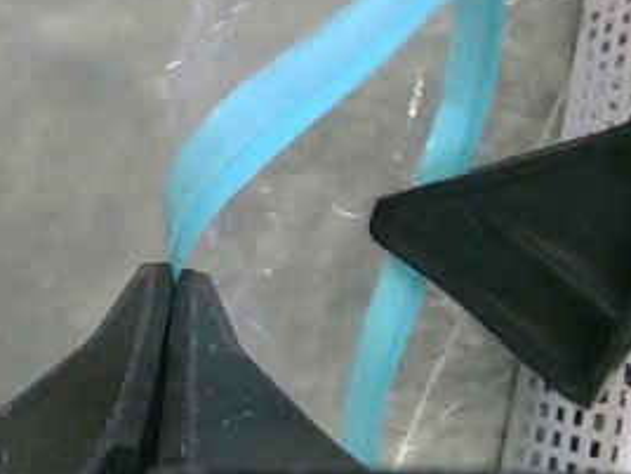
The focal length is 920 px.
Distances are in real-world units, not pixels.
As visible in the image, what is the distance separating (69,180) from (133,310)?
0.23 m

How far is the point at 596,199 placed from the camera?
9.06 inches

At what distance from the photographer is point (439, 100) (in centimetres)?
42.7

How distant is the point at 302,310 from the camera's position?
1.289 ft

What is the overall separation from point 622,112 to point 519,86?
0.196 ft

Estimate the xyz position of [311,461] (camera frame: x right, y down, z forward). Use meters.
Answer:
(0.000, 0.019, 0.079)

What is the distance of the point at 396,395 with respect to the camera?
41.8cm

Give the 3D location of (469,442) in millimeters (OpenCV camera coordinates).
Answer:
(69, 93, 439)

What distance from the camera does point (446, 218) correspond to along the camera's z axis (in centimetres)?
25.4

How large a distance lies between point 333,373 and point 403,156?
101mm

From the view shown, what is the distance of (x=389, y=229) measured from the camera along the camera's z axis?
264 mm

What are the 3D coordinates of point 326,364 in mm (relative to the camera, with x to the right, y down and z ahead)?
(4, 54, 399)

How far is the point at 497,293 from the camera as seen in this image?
250 mm

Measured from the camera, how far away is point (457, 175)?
0.825 feet

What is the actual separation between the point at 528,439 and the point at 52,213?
228mm

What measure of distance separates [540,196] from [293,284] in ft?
0.56

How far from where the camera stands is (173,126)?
1.187ft

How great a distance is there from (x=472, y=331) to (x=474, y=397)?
0.03m
